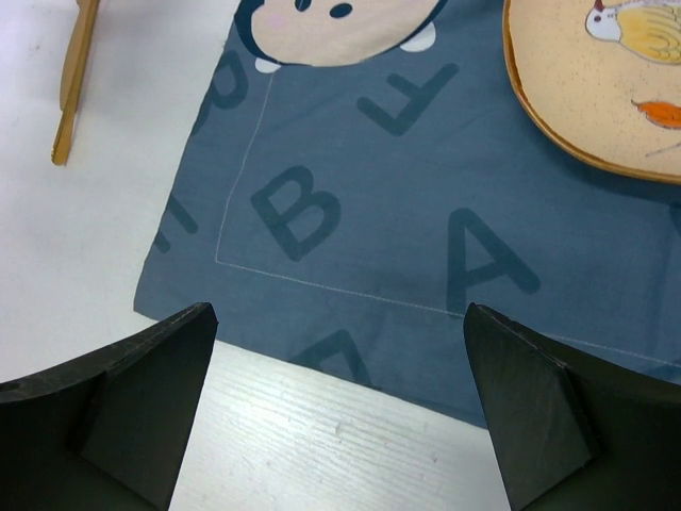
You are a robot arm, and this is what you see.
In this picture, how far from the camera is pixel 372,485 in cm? 22.3 cm, roughly.
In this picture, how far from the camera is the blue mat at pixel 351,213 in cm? 25.4 cm, roughly.
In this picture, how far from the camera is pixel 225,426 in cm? 25.2 cm, roughly.
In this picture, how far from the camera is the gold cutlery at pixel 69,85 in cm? 33.5 cm, roughly.
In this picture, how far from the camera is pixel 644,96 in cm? 21.5 cm, roughly.
